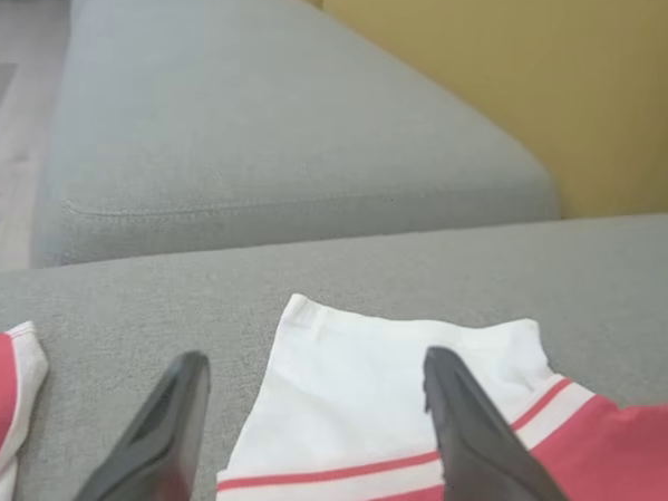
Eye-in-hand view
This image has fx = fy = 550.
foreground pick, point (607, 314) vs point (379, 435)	point (379, 435)
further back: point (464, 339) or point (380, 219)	point (380, 219)
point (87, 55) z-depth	85 centimetres
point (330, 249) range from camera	38 centimetres
